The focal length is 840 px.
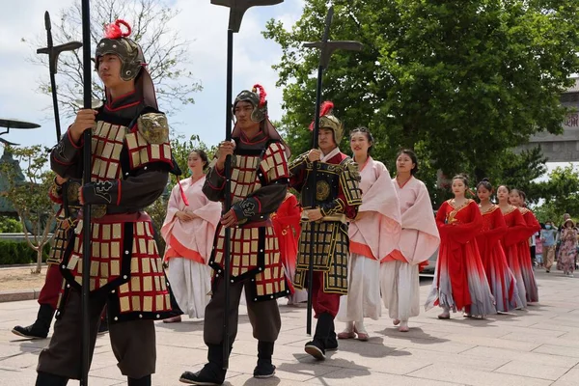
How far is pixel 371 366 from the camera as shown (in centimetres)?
608

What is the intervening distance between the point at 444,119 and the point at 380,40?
2.93 meters

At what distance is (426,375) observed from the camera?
572cm

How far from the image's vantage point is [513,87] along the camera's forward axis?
72.9ft

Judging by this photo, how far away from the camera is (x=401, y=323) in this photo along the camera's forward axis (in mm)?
8273

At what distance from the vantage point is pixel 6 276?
563 inches

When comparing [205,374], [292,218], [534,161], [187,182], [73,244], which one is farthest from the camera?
[534,161]

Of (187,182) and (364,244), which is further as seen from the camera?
(187,182)

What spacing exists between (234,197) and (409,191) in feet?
11.9

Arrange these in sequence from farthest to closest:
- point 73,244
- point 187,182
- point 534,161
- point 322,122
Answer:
point 534,161 > point 187,182 > point 322,122 > point 73,244

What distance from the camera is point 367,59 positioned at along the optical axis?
23.4m

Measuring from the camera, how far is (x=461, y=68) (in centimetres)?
2141

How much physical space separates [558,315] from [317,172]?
17.3 ft

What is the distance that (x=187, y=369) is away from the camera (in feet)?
18.9

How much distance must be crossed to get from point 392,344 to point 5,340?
10.7 ft

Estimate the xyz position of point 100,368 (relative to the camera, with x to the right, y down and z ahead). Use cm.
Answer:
(-127, 118, 566)

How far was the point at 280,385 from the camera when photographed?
5.26 meters

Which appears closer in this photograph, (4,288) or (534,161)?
(4,288)

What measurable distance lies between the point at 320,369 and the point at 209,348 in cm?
96

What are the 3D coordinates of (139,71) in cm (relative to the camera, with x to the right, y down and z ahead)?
(-73, -59, 409)

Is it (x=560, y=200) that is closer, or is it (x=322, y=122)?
(x=322, y=122)

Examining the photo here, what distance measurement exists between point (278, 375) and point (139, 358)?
6.19ft

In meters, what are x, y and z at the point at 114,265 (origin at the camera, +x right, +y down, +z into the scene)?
(-0.81, 0.34, 3.88)
